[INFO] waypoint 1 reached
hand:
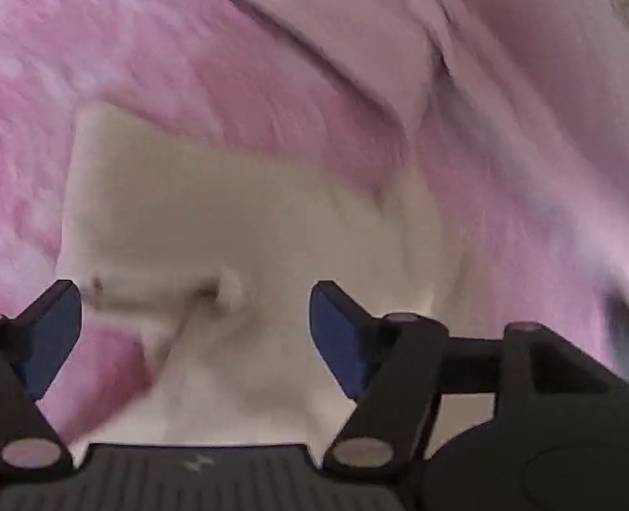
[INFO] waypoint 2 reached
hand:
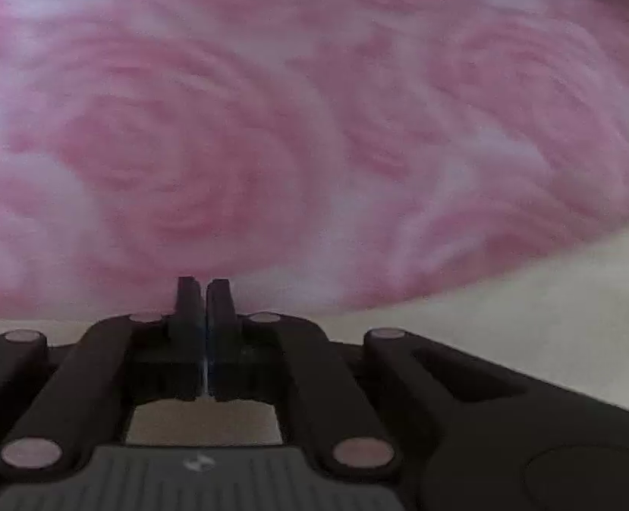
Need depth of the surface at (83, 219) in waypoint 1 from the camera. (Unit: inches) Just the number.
12.5
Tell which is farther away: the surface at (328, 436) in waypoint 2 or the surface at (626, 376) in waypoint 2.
surface at (626, 376) in waypoint 2
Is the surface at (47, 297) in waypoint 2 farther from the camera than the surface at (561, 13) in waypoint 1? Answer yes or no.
no
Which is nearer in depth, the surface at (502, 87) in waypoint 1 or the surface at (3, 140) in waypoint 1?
surface at (3, 140) in waypoint 1
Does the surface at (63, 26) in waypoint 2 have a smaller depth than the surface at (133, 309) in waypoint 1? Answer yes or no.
yes
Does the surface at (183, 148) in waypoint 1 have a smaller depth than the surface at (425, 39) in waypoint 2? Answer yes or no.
no
